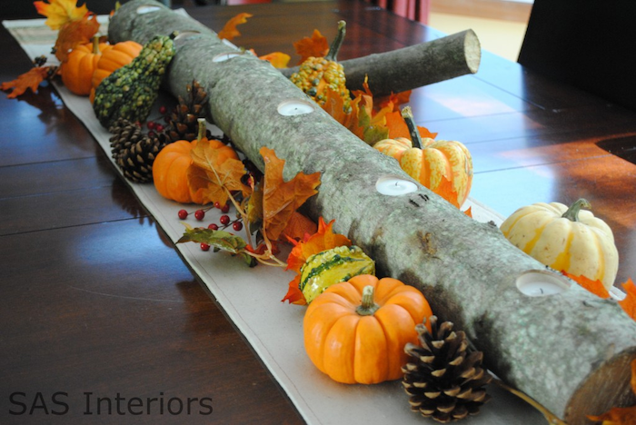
Ignore everything else; how wide is the pine cone located at (444, 374)?
Answer: 0.056 m
Tell me if the wooden log located at (412, 65) would slide into a 0.1 m opening without touching the sides. Return a boolean.
Answer: true
How about the orange gourd located at (363, 329), does it exceed 0.2 m across? Return a boolean.
Answer: false
If I set the white pumpkin located at (565, 239) beside the white tea light candle located at (541, 283), which one is bigger?
Answer: the white pumpkin
